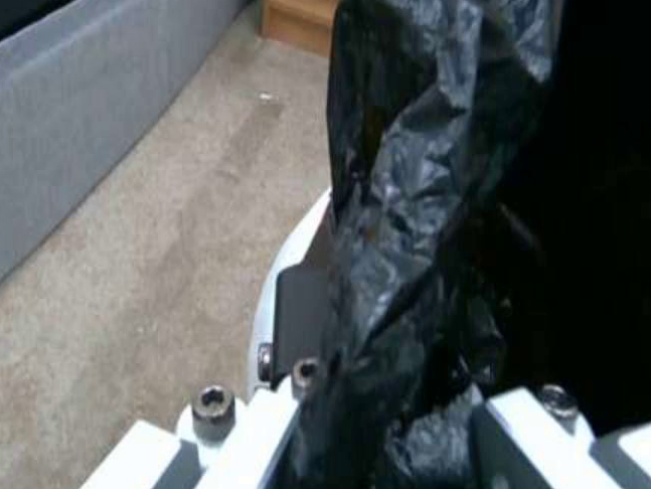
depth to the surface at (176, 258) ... 62.7 centimetres
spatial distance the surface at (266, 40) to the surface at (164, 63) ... 31.0 centimetres
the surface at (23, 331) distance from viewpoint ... 52.2 centimetres
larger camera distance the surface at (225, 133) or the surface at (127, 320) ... The surface at (225, 133)
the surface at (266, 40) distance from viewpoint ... 104.4 centimetres
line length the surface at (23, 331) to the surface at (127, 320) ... 10.8 centimetres
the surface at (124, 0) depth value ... 65.7 centimetres
